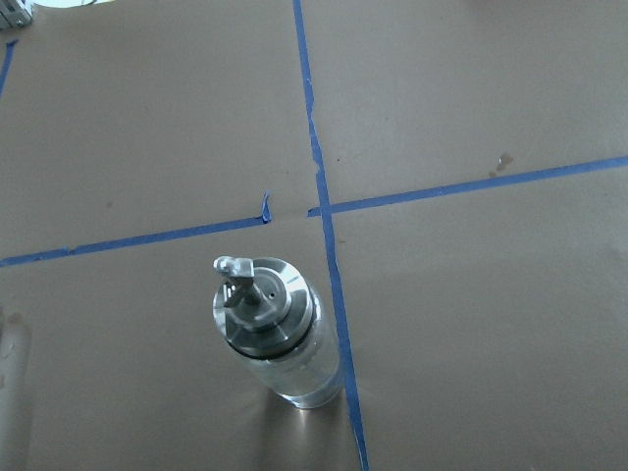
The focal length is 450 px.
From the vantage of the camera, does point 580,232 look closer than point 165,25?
Yes

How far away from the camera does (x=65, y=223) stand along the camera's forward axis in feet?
1.565

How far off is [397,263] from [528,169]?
16.5 centimetres

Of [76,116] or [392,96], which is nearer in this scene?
[392,96]

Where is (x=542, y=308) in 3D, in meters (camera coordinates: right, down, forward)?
(0.191, 0.063, 0.382)

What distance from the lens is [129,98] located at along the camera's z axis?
0.554 meters

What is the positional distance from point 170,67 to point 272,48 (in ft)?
0.429

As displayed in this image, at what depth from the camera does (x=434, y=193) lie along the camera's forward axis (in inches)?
17.50

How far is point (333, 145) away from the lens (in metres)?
0.486

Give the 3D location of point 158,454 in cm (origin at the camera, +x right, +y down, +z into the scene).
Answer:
(-12.5, 17.6, 36.1)

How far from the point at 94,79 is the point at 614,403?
2.119ft

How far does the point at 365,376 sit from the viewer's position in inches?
14.64

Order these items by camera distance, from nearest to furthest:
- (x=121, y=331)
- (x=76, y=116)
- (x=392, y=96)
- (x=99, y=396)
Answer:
(x=99, y=396)
(x=121, y=331)
(x=392, y=96)
(x=76, y=116)

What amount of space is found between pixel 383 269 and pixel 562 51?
33.8cm

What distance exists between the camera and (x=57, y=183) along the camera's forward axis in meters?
0.503

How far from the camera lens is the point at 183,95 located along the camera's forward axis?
545mm

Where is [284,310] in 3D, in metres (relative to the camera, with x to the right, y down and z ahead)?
(-0.016, 0.038, 0.227)

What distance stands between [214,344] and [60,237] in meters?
0.211

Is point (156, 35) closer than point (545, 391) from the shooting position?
No

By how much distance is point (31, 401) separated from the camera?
39.2cm

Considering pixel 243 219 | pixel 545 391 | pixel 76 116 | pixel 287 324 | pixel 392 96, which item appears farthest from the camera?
pixel 76 116

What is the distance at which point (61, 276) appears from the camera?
0.448 m

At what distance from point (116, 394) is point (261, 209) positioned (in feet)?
0.694
